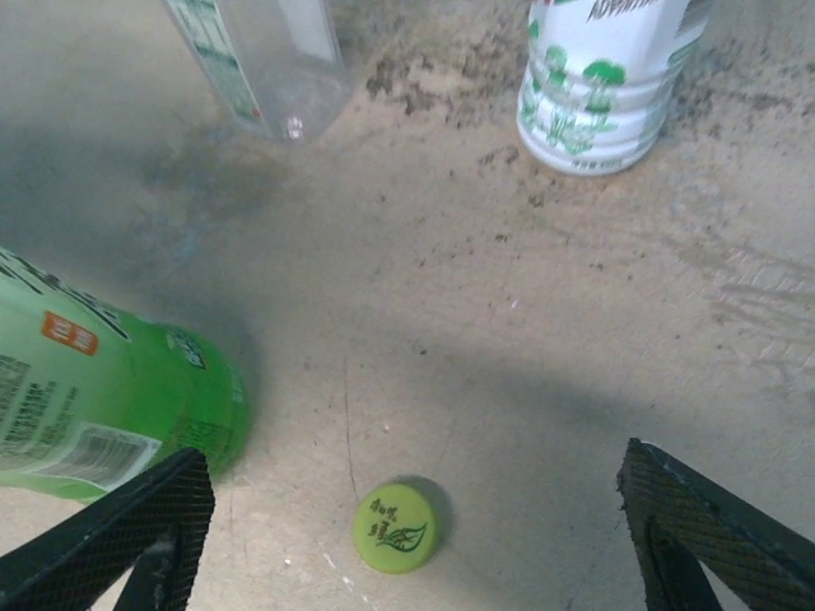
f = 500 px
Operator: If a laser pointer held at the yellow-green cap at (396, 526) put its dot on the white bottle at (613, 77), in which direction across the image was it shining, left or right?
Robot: Right.
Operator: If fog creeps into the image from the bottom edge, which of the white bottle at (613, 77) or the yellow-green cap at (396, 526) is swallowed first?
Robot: The yellow-green cap.
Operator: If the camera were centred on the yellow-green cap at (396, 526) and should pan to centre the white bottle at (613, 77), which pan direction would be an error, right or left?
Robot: Left.
